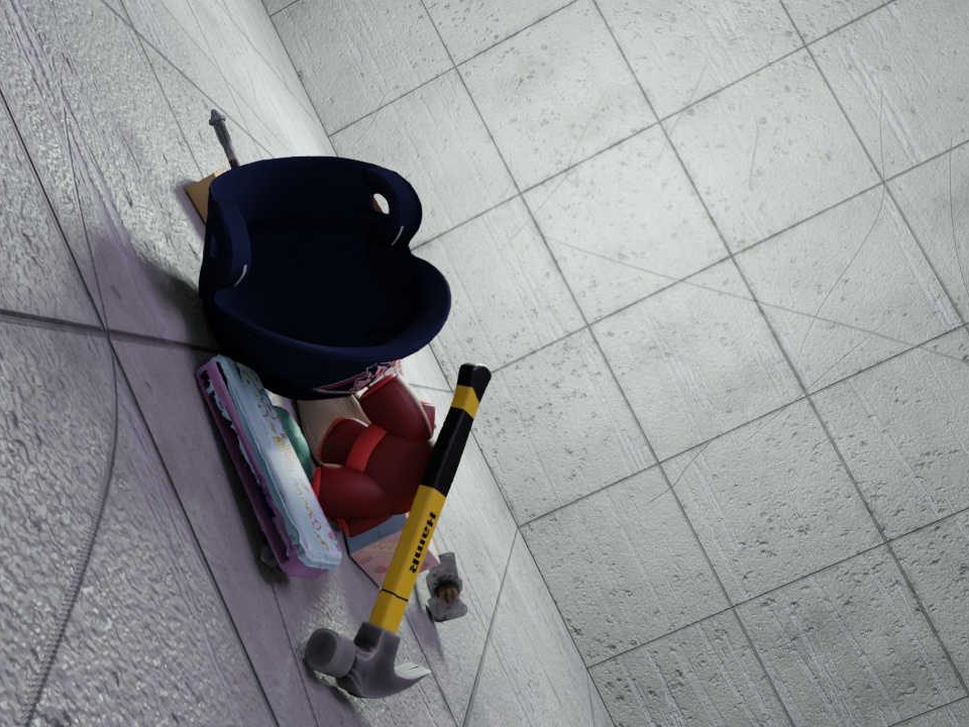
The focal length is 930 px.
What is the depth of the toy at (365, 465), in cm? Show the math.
Opposite edges: (323, 510), (432, 407)
Actual size parallel to the image plane ≈ 15.5 cm
Size in the image = √((432 − 323)² + (510 − 407)²) = 150 px
Depth = focal length × actual size ÷ size in the image = 930 × 15.5 ÷ 150 = 96.1 cm
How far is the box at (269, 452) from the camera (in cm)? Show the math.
Opposite edges: (215, 357), (318, 576)
Actual size parallel to the image plane ≈ 21.4 cm
Size in the image = √((318 − 215)² + (576 − 357)²) = 242 px
Depth = focal length × actual size ÷ size in the image = 930 × 21.4 ÷ 242 = 82.2 cm
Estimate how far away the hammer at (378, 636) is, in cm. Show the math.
Opposite edges: (490, 371), (318, 674)
Actual size parallel to the image plane ≈ 31.9 cm
Size in the image = √((490 − 318)² + (674 − 371)²) = 348 px
Depth = focal length × actual size ÷ size in the image = 930 × 31.9 ÷ 348 = 85.2 cm
